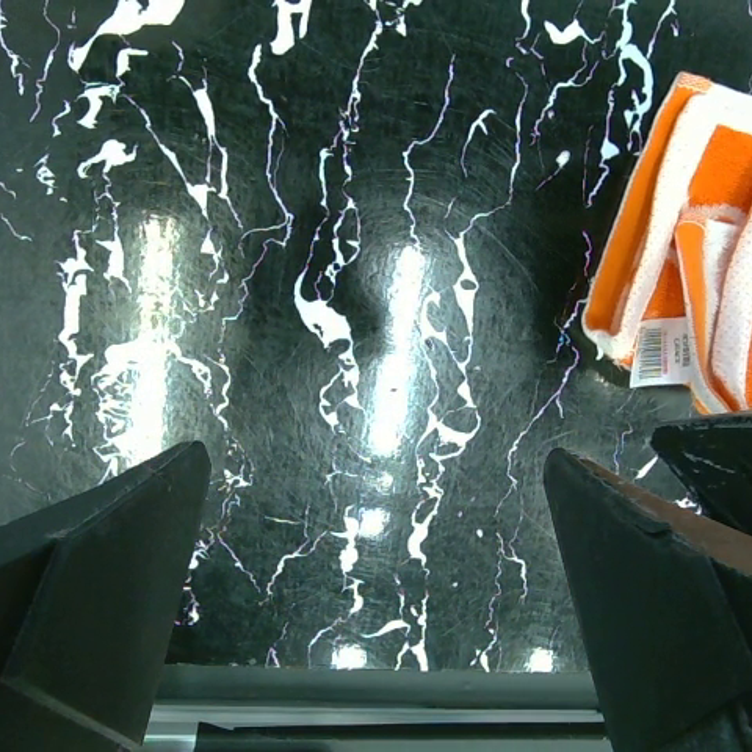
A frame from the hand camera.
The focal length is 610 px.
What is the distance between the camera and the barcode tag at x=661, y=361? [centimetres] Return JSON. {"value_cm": 27.2}
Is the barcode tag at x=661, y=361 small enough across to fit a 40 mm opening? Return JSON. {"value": true}
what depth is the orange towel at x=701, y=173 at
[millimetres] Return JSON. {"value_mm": 256}
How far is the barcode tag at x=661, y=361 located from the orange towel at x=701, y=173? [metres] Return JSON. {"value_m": 0.081}
